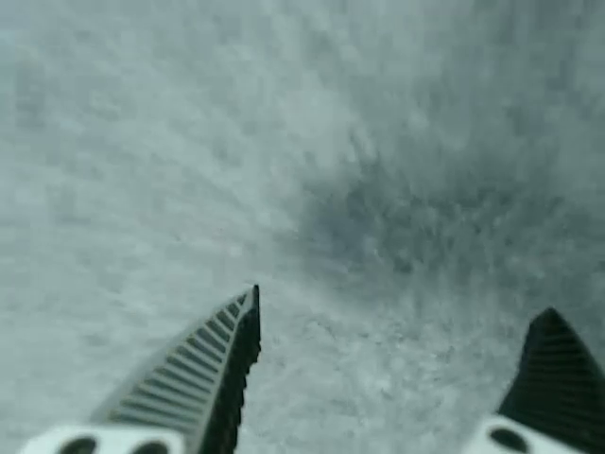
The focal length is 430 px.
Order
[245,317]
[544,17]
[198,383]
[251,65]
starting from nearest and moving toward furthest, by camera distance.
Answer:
1. [198,383]
2. [245,317]
3. [544,17]
4. [251,65]

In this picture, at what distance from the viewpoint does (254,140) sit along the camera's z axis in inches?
7.11

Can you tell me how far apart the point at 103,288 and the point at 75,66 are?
0.337ft

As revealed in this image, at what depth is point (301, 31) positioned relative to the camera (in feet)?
0.546

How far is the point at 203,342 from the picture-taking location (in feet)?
0.325

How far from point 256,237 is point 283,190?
0.080ft

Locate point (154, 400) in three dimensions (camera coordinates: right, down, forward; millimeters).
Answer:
(-28, 33, 83)

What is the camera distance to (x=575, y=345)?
0.094 metres

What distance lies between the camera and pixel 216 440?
79 millimetres

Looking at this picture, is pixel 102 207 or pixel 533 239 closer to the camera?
pixel 533 239

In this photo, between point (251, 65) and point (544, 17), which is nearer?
point (544, 17)

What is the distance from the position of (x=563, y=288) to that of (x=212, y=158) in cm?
14.8

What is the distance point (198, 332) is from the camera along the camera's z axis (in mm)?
103

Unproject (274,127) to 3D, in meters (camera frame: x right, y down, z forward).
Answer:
(-0.011, -0.042, 0.178)

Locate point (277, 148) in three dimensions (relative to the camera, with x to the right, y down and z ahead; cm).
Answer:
(-1.0, -3.3, 18.0)

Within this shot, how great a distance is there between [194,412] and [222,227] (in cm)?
11.8

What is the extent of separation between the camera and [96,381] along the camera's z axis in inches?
8.76

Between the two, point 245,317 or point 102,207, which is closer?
point 245,317

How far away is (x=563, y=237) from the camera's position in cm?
15.3

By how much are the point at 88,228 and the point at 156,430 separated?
0.154 m

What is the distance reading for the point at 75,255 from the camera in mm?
208

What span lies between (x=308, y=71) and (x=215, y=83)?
0.040 meters

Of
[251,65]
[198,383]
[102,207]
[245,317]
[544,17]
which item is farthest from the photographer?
[102,207]
